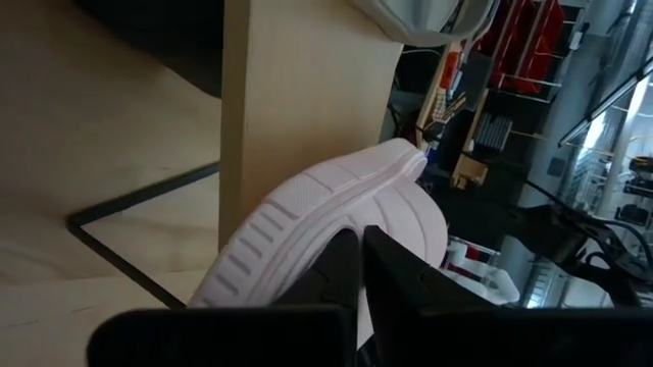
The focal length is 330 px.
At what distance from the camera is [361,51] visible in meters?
0.207

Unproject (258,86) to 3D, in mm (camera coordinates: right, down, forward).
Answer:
(-27, -39, 128)

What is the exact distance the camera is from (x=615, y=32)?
13.214ft

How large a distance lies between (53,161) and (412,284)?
0.240m

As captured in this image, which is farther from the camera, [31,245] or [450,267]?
[450,267]

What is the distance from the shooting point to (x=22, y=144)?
190mm

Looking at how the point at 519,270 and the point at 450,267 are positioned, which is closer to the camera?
the point at 450,267

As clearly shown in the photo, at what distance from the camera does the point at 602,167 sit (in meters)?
3.917

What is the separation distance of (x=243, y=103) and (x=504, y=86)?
17.088ft

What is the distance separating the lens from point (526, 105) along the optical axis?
4.431 metres

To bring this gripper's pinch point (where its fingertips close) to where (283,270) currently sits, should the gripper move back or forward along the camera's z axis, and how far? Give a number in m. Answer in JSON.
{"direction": "back", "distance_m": 0.028}

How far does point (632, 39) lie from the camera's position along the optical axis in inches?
151.41

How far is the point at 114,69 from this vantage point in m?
0.221

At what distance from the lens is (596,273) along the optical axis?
18.26 inches

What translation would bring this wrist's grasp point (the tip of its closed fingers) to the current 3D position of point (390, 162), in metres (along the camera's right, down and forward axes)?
(0.014, -0.028, 0.018)

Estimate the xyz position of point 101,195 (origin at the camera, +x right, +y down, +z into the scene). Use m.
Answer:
(-0.169, 0.007, 0.243)

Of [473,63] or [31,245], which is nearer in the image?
[31,245]

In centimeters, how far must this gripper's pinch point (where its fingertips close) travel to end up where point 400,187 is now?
2.9

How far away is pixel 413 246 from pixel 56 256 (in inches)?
9.77

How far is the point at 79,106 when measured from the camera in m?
0.209

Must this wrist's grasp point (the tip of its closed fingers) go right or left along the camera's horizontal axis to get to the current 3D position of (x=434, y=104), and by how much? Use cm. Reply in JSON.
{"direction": "right", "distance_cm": 63.4}

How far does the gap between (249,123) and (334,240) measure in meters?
0.065

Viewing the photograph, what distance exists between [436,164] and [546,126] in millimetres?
1477

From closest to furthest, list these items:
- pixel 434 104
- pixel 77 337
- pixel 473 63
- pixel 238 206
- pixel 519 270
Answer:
pixel 238 206
pixel 77 337
pixel 434 104
pixel 473 63
pixel 519 270

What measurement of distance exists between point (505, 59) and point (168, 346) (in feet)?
17.777

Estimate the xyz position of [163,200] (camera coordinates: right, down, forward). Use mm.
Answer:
(-150, 13, 299)

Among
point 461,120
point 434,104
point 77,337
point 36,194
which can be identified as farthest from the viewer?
point 461,120
